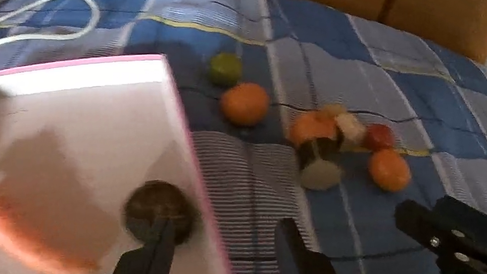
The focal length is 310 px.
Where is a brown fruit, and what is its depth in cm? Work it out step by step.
Position in the image: (157, 208)
Edge pixels: (131, 193), (188, 238)
Apparent span = √((188 - 131)² + (238 - 193)²) = 73 px
True span ≈ 4.4 cm
Depth = focal length × true span / apparent span = 310 × 4.4 / 73 = 18.7 cm
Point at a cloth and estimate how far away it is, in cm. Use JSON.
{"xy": [428, 75], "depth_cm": 39.5}
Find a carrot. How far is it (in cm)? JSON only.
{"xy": [23, 231], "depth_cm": 14.7}
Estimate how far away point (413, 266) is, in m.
0.194
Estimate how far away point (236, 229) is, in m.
0.201
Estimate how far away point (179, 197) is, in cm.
18.5
